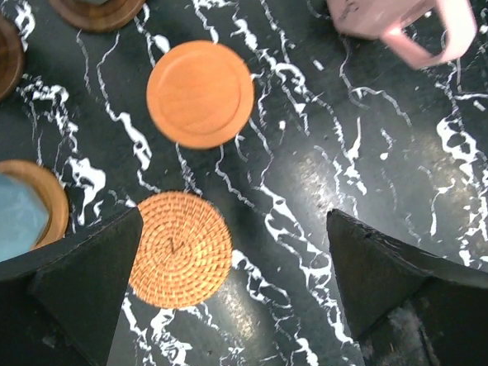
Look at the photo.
Operator: To get the light blue cup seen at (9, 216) out of the picture by the longest sideways route, do I slide it left or right?
Robot: right
Operator: To find the light blue cup in a copy of this photo rotated 180 degrees, should you look on the right or left?
Robot: right
